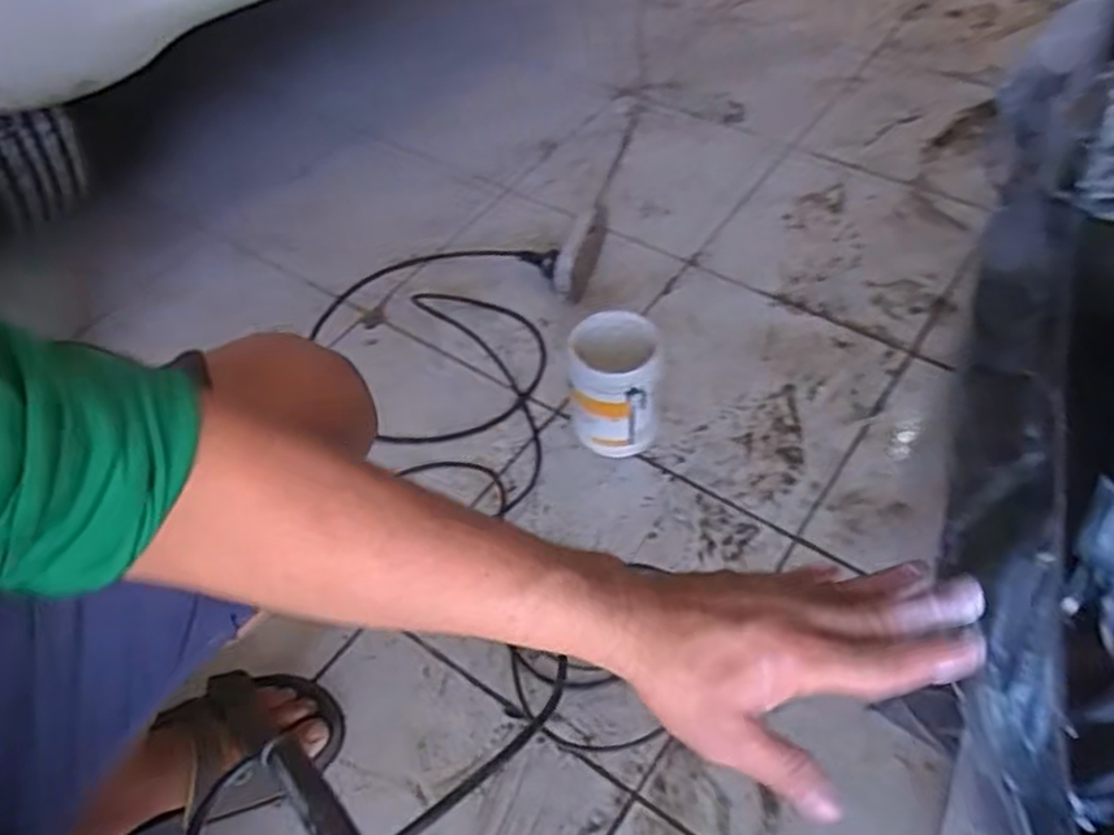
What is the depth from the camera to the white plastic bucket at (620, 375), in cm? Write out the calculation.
Edge pixels: (615, 310), (615, 458)
True span across the line of sight ~ 15.7 cm
Span in the image = 458 - 310 = 148 px
Focal length ~ 870 px
Distance from the camera = focal length * true span / span in the image = 870 * 15.7 / 148 = 92.3 cm
